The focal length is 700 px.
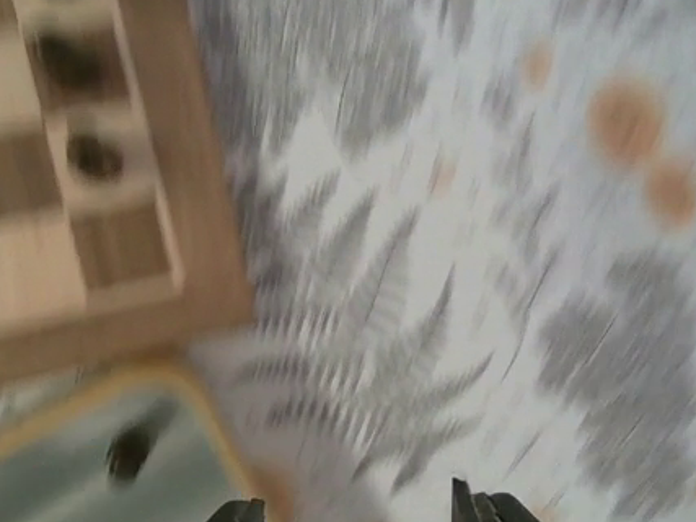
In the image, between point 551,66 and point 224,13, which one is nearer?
point 224,13

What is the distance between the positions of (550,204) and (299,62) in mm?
126

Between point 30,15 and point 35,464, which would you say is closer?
point 30,15

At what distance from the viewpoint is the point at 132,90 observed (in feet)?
0.81

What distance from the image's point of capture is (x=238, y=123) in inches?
11.01

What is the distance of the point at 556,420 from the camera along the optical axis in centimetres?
31.6

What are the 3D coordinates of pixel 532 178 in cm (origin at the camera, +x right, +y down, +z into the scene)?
(8.2, -3.6, 31.1)

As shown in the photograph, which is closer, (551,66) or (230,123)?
(230,123)

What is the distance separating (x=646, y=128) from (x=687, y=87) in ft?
0.10

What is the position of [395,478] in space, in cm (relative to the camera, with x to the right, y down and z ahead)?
(2.0, 9.4, 29.8)

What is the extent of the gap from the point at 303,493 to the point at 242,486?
2.7 cm

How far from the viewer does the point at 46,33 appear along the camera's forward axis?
9.42 inches

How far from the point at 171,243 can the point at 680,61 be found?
0.25 meters

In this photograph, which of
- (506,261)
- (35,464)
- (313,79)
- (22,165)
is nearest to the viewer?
(22,165)

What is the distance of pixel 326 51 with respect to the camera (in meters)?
0.29

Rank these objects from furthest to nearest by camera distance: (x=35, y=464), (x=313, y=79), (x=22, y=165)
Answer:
(x=313, y=79) > (x=35, y=464) > (x=22, y=165)

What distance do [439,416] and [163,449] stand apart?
0.380 feet

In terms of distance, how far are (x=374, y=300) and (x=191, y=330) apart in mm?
80

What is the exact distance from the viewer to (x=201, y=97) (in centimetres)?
25.2

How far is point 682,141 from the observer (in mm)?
329

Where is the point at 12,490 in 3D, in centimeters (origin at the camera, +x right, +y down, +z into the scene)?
(-12.5, 8.5, 25.9)

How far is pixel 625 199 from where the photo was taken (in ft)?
1.06

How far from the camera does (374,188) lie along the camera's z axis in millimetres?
293
